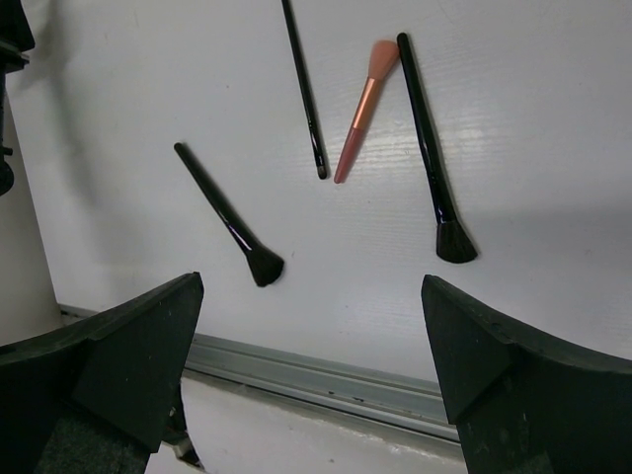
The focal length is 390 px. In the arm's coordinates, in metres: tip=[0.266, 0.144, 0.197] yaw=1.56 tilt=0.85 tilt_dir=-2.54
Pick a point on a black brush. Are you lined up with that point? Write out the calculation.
Black brush: at (267, 264)
Where the gripper would land if it went straight down: (444, 220)
Offset right in the picture: about -0.173 m
Offset up in the picture: about -0.060 m
Picture right, in the arm's axes = (cos(yaw), sin(yaw)) = (cos(1.56), sin(1.56)) = (0.011, 1.000)
Picture up, in the arm's axes = (-sin(yaw), cos(yaw)) = (-1.000, 0.011)
Move = offset right * picture right + offset up * picture up = -0.173 * (0.011, 1.000) + (-0.060) * (-1.000, 0.011) = (0.058, -0.174) m
Goal = tip + move = (0.266, 0.144) + (0.058, -0.174) = (0.324, -0.030) m
Distance to move = sqrt(0.058^2 + (-0.174)^2) = 0.183 m
Lined up (within 0.02 m)? 0.183 >= 0.02, so no
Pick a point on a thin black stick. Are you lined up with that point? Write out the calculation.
Thin black stick: at (299, 61)
Where the gripper would land if it went straight down: (444, 220)
Offset right in the picture: about -0.130 m
Offset up in the picture: about 0.127 m
Picture right, in the arm's axes = (cos(yaw), sin(yaw)) = (cos(1.56), sin(1.56)) = (0.011, 1.000)
Picture up, in the arm's axes = (-sin(yaw), cos(yaw)) = (-1.000, 0.011)
Move = offset right * picture right + offset up * picture up = -0.130 * (0.011, 1.000) + 0.127 * (-1.000, 0.011) = (-0.128, -0.129) m
Goal = tip + move = (0.266, 0.144) + (-0.128, -0.129) = (0.138, 0.015) m
Distance to move = sqrt((-0.128)^2 + (-0.129)^2) = 0.182 m
Lined up (within 0.02 m)? 0.182 >= 0.02, so no
